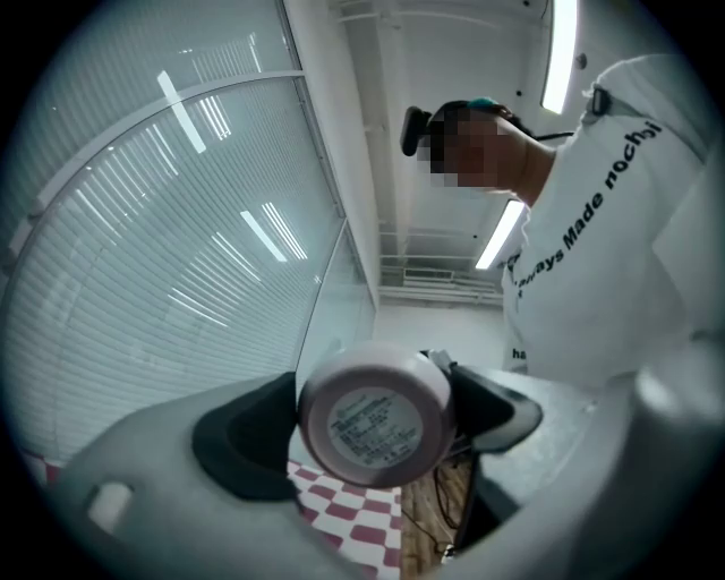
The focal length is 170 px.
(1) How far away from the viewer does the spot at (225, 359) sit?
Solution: about 0.48 meters
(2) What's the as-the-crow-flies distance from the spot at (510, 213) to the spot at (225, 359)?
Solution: about 2.56 meters
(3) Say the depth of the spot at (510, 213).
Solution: about 1.50 meters
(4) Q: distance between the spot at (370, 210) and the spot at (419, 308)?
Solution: about 2.28 meters
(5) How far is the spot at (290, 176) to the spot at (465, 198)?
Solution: about 2.36 meters
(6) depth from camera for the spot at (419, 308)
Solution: about 3.61 meters
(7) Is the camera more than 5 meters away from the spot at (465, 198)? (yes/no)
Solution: no
